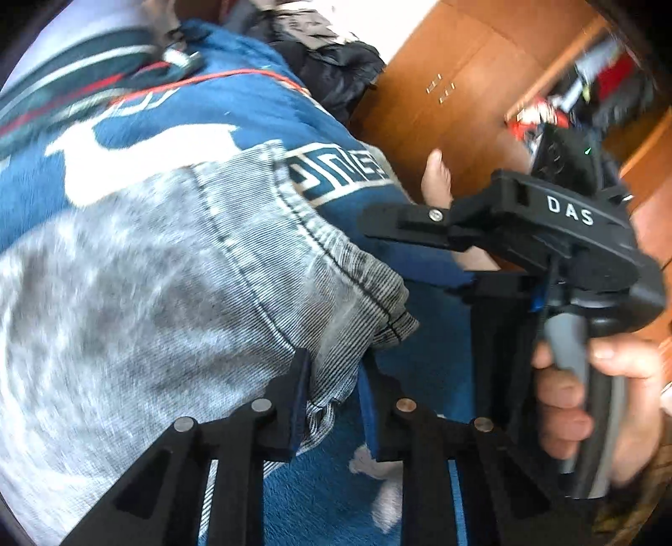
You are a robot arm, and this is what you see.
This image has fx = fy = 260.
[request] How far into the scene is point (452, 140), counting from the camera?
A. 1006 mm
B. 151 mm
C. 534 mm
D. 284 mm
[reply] A
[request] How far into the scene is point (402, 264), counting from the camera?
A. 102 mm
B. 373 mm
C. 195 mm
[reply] C
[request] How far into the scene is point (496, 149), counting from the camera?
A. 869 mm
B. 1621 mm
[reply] A
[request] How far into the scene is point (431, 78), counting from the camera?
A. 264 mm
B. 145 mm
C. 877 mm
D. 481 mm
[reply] C
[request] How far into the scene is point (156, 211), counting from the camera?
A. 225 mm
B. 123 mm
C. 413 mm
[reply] B
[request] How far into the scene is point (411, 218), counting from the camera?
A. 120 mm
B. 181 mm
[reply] A
